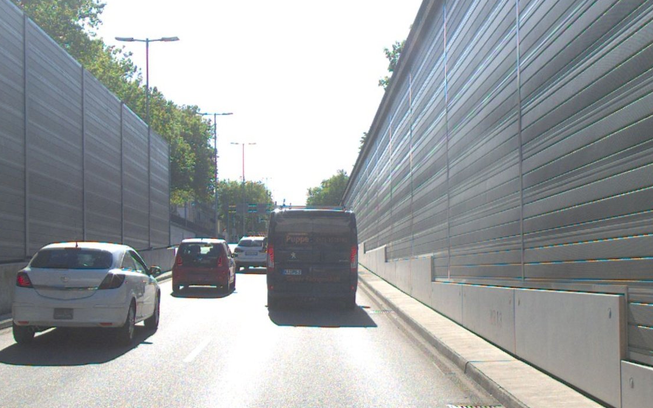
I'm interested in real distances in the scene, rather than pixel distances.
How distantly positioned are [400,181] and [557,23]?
17150 mm

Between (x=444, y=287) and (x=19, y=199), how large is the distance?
8526 millimetres

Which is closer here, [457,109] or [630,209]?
[630,209]

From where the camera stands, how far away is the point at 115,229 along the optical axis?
28.0 metres

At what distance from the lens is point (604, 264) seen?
8348mm

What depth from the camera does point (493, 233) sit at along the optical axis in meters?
13.5

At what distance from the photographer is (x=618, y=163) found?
8.01m

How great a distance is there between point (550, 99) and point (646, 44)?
9.18ft

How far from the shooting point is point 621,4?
7967mm

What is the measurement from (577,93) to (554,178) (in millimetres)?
1202

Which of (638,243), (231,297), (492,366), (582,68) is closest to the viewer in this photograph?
(638,243)

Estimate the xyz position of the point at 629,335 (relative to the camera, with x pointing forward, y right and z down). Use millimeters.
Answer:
(7721, 2477, 1023)

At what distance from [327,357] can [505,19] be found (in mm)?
4847

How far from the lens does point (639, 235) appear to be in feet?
24.6

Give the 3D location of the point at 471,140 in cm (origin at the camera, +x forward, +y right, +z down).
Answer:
(1522, 232, -96)

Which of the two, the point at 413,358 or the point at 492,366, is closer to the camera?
the point at 492,366

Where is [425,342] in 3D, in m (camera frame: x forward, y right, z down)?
(14.38, 1.51, 2.02)

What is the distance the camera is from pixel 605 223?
8.33 metres

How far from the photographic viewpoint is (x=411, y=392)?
31.9 feet

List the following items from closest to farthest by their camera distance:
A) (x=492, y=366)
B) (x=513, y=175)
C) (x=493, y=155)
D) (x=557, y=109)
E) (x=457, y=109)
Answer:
(x=557, y=109) < (x=492, y=366) < (x=513, y=175) < (x=493, y=155) < (x=457, y=109)

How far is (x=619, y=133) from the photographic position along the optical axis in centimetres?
794

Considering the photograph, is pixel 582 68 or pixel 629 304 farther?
pixel 582 68

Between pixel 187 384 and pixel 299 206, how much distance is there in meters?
11.8
